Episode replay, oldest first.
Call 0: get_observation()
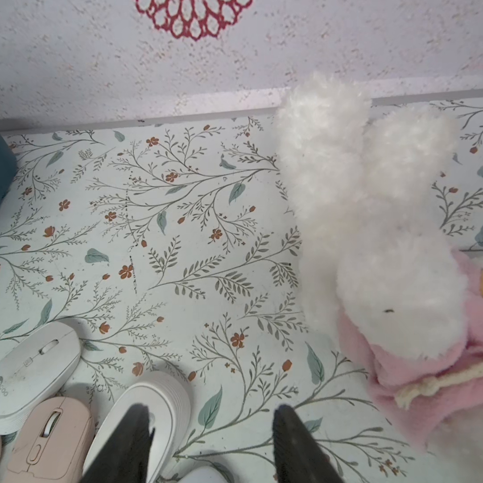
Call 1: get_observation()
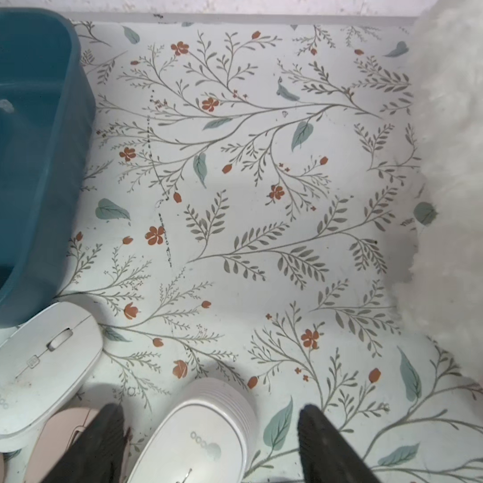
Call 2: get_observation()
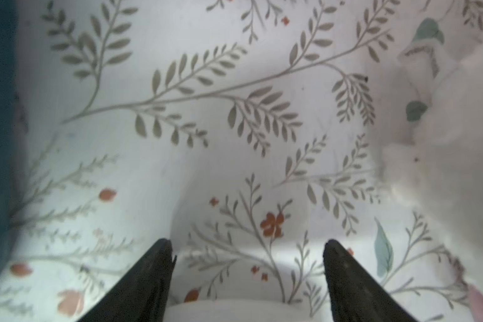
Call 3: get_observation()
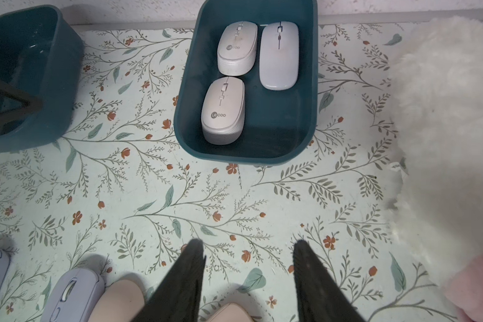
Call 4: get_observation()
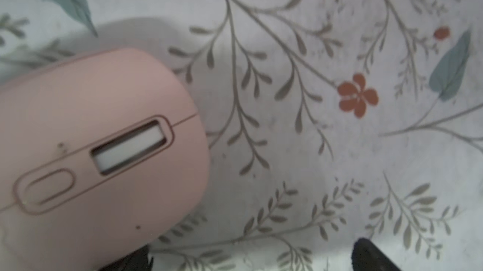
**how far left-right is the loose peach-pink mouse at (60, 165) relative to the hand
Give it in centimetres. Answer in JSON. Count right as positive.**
{"right_cm": -5.3}

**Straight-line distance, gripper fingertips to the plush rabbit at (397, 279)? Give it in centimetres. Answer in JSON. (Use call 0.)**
{"value_cm": 9.2}

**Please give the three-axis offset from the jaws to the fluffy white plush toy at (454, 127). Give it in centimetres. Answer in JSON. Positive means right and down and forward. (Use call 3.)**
{"right_cm": 14.9, "down_cm": -2.3, "forward_cm": 7.7}

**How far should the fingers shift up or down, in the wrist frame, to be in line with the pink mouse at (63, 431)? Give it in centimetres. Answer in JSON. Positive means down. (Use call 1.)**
{"down_cm": 9.0}

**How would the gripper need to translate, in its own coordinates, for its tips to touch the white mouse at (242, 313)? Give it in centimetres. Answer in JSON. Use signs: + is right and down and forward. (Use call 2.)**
{"right_cm": -0.3, "down_cm": 3.9, "forward_cm": -0.3}

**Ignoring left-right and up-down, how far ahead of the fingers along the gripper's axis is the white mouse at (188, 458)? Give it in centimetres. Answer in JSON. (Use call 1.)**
{"value_cm": 4.5}

